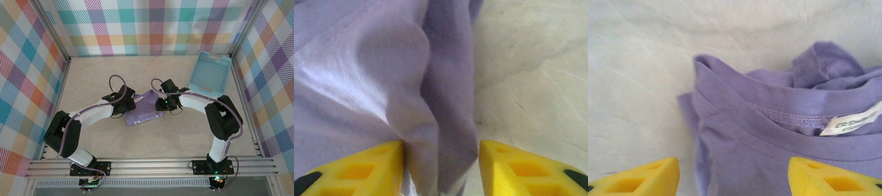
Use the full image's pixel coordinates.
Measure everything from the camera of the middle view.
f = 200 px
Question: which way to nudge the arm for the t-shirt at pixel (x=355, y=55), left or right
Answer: left

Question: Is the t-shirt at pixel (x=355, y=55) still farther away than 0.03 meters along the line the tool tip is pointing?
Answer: no

